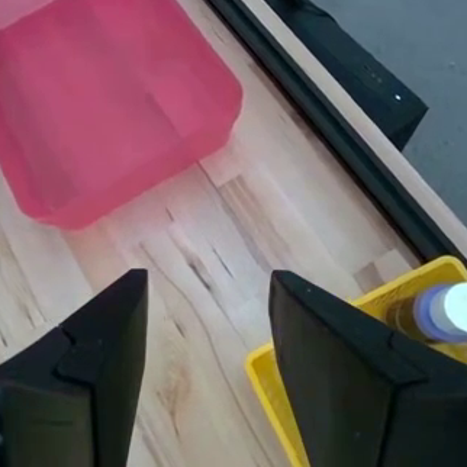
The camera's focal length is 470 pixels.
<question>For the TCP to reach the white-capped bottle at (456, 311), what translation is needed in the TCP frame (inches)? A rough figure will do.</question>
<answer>Right: 6 inches, down: 3 inches, forward: 5 inches</answer>
